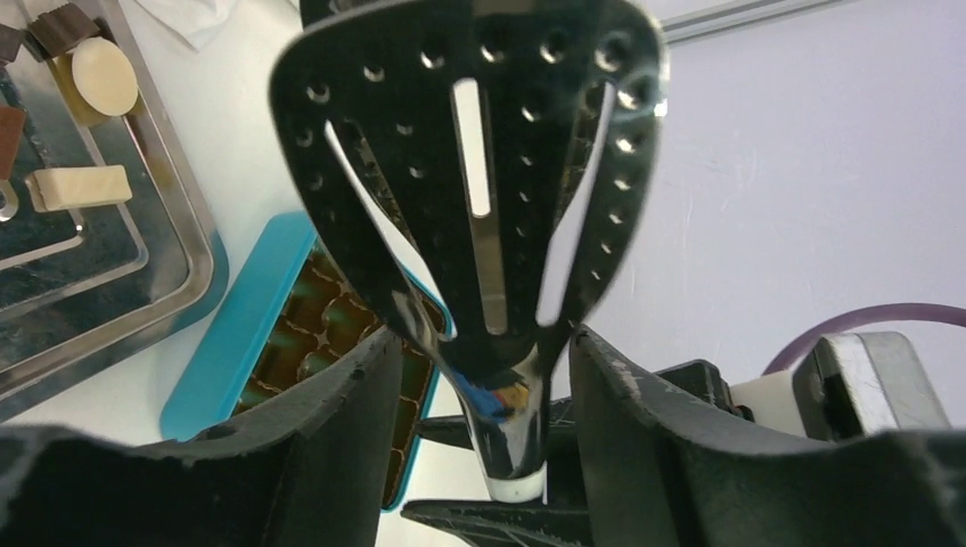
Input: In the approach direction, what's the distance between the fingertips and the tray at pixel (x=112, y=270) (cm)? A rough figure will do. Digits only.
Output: 10
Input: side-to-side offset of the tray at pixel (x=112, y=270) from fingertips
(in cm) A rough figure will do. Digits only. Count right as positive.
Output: -21
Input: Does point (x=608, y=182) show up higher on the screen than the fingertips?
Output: yes
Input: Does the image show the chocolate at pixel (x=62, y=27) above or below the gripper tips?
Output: above
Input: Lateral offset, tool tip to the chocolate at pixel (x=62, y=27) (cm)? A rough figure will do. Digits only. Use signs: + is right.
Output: -22
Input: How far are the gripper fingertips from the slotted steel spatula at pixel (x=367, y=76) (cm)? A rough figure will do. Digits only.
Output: 9
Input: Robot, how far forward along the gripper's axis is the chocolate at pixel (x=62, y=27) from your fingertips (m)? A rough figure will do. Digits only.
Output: 0.18
